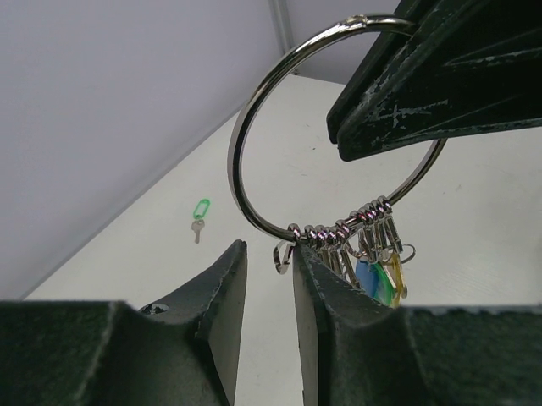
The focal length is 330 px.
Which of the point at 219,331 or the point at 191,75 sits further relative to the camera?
the point at 191,75

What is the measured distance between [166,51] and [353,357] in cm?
74.2

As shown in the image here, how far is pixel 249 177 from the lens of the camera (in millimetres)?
670

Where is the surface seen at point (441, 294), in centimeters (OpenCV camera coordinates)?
(22.4, 11.6, 43.4)

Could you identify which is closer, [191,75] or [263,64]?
[191,75]

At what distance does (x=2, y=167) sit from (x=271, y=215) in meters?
0.449

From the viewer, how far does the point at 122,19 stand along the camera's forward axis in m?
0.587

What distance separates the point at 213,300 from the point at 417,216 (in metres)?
0.500

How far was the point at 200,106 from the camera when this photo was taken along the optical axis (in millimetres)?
781

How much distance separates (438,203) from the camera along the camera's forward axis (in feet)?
1.719

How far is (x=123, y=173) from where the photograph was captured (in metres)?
0.699

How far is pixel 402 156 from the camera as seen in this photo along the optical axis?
0.605m

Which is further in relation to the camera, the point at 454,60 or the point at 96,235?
the point at 96,235

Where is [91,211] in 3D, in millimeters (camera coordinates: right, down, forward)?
(-369, 11, 677)

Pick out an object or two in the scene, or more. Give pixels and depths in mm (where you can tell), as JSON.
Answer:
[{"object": "keyring", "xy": [240, 161]}, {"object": "small loose clip", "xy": [282, 255]}, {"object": "green-tagged key", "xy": [200, 211], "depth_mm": 640}]

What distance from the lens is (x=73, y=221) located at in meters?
0.655

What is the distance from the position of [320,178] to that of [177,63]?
0.391 metres

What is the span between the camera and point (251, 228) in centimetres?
58.5
